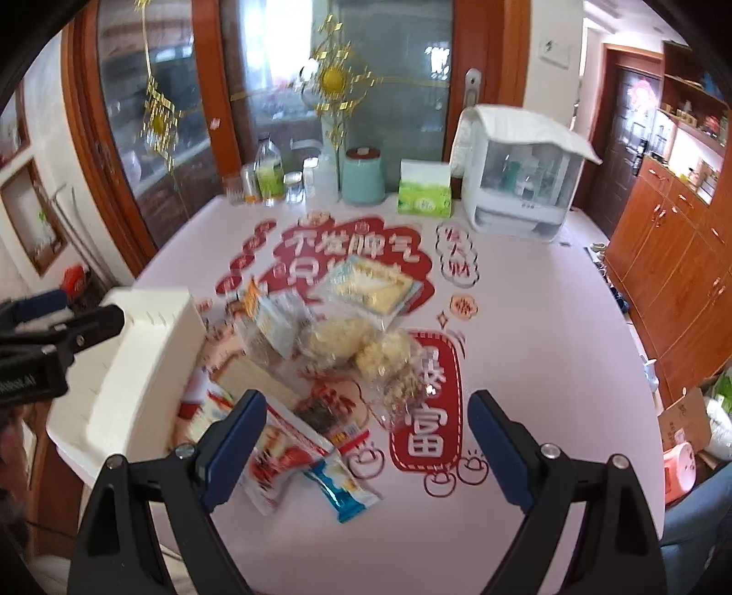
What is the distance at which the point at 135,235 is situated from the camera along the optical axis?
96.3 centimetres

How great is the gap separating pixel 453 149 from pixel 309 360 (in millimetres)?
582

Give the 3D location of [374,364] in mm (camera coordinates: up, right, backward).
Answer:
(-63, 8, -352)

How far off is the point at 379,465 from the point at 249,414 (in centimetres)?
24.9

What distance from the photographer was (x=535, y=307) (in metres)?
0.45

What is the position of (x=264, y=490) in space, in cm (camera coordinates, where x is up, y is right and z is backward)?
(-19.2, -11.3, -24.8)

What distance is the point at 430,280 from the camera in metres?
0.49

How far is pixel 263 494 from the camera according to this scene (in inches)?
9.91

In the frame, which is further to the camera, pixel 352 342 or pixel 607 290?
pixel 607 290

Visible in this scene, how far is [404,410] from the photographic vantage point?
0.33m

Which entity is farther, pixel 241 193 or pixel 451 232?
pixel 241 193

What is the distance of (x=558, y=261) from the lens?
1.782ft

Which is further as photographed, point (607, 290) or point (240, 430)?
point (607, 290)

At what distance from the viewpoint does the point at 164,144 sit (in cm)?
65.6

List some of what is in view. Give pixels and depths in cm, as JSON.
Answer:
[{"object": "blue packet", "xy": [343, 489], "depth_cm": 25.8}, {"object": "red-and-white packet", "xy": [278, 462], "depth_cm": 25.2}, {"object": "teal canister", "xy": [363, 176], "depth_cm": 61.4}, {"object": "green tissue box", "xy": [425, 195], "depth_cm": 60.5}, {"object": "white lidded appliance", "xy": [522, 182], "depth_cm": 48.9}]

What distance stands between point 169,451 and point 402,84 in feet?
2.88

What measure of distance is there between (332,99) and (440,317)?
605 mm

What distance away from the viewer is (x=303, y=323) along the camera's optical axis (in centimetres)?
38.5
